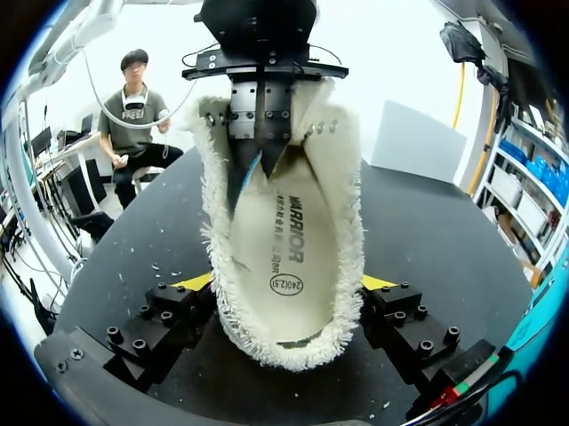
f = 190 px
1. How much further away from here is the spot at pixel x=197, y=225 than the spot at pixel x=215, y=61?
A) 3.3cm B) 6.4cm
B
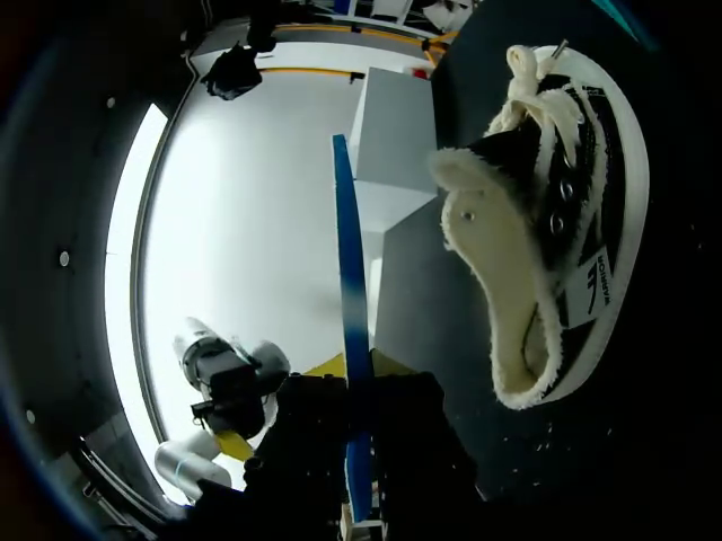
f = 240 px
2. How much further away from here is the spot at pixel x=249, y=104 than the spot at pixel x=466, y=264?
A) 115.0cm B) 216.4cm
A
